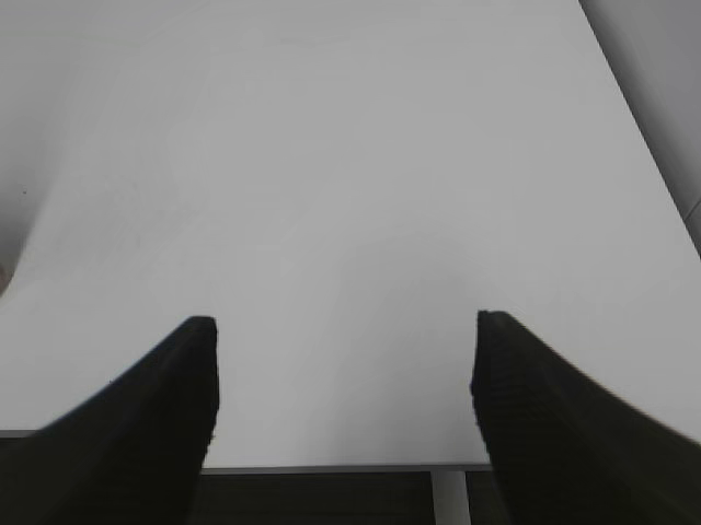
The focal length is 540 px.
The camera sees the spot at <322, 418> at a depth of 34.1 centimeters.
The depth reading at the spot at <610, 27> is 60.3 centimeters.
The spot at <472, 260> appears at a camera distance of 40.6 centimeters.
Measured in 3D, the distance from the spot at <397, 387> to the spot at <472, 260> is 11.6 centimeters.
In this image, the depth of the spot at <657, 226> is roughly 41.9 centimeters.
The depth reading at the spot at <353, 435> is 33.4 centimeters.
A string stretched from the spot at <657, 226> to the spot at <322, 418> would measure 29.4 centimeters.
